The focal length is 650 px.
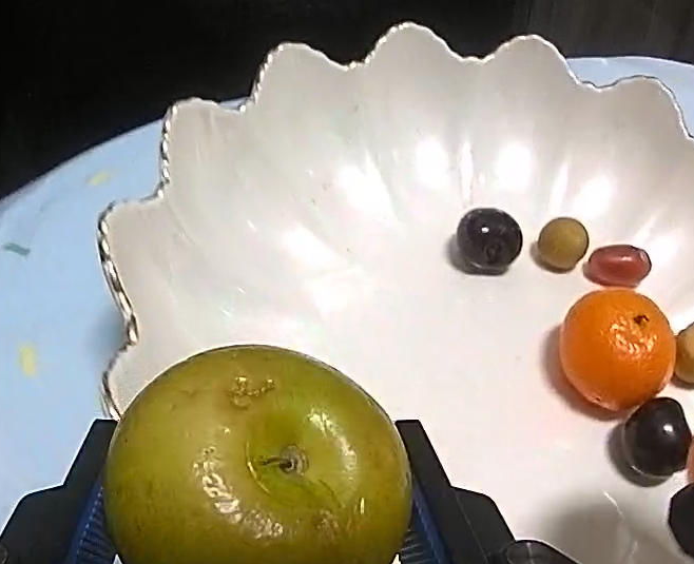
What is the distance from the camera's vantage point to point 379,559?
0.085 meters

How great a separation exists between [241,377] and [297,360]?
0.011 meters

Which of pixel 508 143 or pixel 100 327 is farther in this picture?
pixel 508 143

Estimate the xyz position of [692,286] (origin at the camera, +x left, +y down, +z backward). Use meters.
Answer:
(-0.159, 0.002, -0.265)

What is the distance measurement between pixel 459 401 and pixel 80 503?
168mm

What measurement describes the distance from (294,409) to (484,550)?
3.3 cm

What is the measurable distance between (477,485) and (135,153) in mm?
231

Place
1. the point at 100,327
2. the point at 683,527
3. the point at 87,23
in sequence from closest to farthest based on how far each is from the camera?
the point at 683,527 → the point at 100,327 → the point at 87,23

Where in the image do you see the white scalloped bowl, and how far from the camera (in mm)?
(369, 144), 282 mm

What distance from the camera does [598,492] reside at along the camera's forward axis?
208 mm

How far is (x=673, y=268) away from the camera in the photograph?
0.896ft

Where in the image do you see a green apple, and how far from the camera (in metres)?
(258, 492), 0.079 metres

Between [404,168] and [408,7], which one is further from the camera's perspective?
[408,7]

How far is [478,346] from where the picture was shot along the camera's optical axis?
9.73 inches

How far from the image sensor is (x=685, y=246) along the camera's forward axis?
273mm

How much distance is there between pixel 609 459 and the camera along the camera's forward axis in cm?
21.8

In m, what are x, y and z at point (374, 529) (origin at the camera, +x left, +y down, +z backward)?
(-0.005, 0.034, -0.085)

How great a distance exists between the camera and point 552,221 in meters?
0.270

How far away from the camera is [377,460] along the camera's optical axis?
9.0 cm
